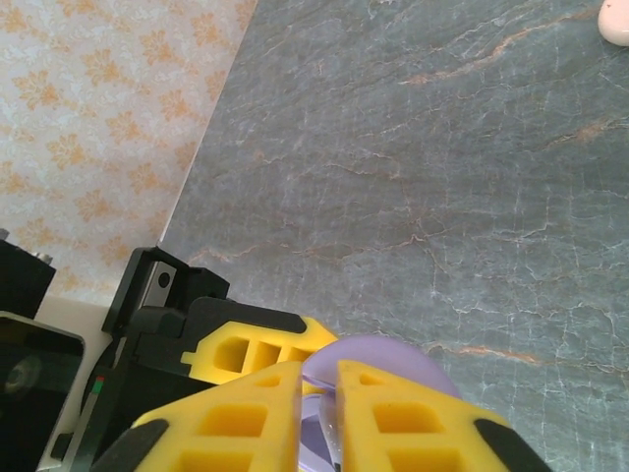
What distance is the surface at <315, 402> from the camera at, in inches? 4.2
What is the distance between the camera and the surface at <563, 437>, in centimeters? 24.3
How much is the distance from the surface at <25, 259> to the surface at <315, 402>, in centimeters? 8.5
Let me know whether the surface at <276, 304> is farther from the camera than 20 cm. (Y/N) Y
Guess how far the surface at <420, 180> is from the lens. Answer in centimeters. 35.6
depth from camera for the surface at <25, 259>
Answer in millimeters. 96
